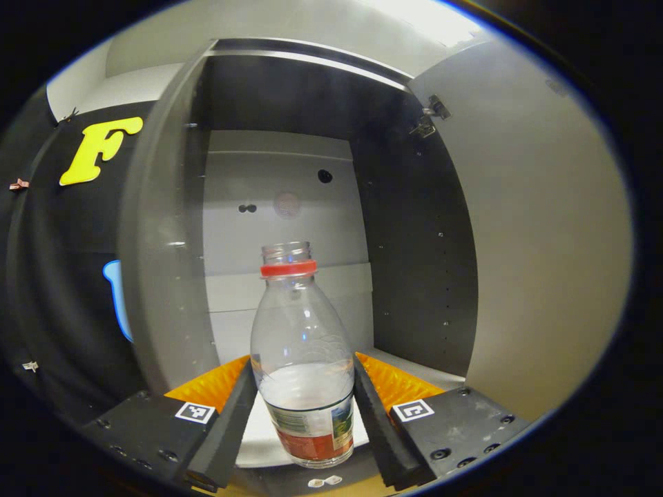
The surface at (286, 114) or the surface at (143, 206), farther from camera? Tell me briefly.
Answer:
I think the surface at (286, 114).
Tell me if the surface at (354, 324) is farther away than the surface at (427, 161). (yes/no)
Answer:
Yes
Quick one: the surface at (371, 174) nearer the lens than the surface at (210, 266)? (yes/no)
Answer:
No
Depth reading at the surface at (340, 202) (cm)? Tell me briefly.
Answer:
51.5 cm, roughly.
